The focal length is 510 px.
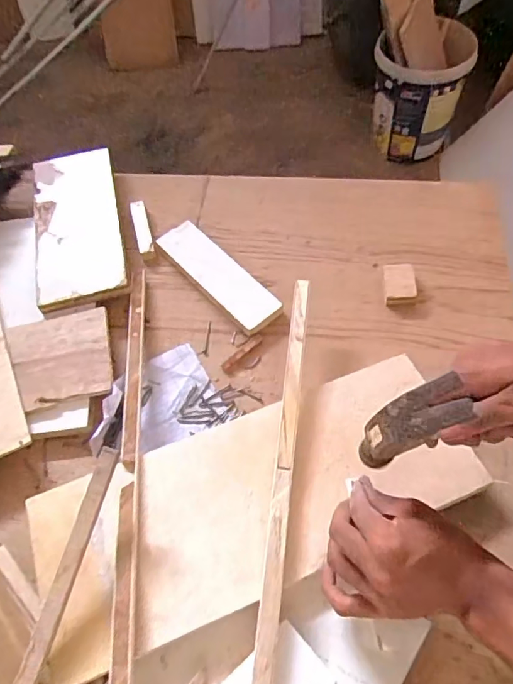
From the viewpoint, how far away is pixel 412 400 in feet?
1.23

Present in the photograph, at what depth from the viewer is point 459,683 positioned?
0.45 m

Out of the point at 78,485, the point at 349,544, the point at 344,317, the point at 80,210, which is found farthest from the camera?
the point at 80,210

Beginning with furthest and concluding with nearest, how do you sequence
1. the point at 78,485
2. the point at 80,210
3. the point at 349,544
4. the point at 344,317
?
the point at 80,210 > the point at 344,317 > the point at 78,485 > the point at 349,544

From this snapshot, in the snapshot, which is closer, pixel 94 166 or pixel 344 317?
pixel 344 317

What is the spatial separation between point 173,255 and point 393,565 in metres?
0.47

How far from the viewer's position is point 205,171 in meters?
2.20

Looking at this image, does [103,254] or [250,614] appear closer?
[250,614]

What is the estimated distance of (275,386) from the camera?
0.61m

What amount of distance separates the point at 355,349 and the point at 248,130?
5.566 ft

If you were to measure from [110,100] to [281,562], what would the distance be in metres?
2.12

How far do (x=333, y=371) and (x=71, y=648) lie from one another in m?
0.38

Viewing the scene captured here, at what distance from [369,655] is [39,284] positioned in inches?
22.33

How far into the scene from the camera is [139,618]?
0.44 metres

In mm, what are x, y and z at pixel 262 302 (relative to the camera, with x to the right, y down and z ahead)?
(8, -50, 647)

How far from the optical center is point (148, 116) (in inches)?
83.29

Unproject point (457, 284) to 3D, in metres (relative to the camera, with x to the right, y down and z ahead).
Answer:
(0.265, -0.076, 0.666)

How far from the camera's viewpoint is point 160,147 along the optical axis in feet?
7.22

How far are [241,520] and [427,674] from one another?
0.21 metres

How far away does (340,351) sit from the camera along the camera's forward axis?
62.1cm

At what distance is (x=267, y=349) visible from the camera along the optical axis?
63.8cm

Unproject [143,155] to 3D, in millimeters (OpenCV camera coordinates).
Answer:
(-502, -824, 2233)
